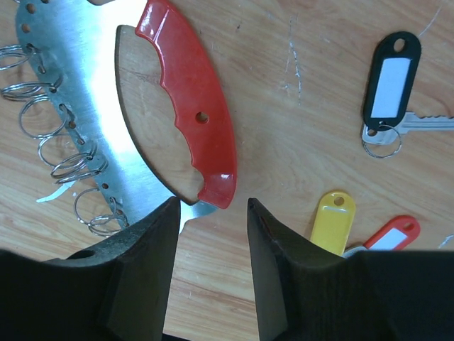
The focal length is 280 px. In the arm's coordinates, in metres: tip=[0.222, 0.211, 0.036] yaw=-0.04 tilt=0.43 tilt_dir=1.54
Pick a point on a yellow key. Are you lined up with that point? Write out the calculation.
Yellow key: at (336, 209)
Going straight down, the gripper lands at: (214, 186)
Gap right in the picture ≈ 0.076 m
Gap up in the picture ≈ -0.015 m
Picture right, in the arm's axes = (cos(yaw), sin(yaw)) = (cos(-0.04), sin(-0.04)) = (0.999, -0.040)
Picture up, in the arm's axes = (-sin(yaw), cos(yaw)) = (0.040, 0.999)
Move = gap right × picture right + gap up × picture up = 0.076 × (0.999, -0.040) + (-0.015) × (0.040, 0.999) = (0.075, -0.018) m
New position = tip + move = (0.222, 0.211) + (0.075, -0.018) = (0.297, 0.193) m
Distance to move = √(0.075² + (-0.018)²) = 0.077 m
Lined up (within 0.02 m)? 0.077 ≥ 0.02, so no
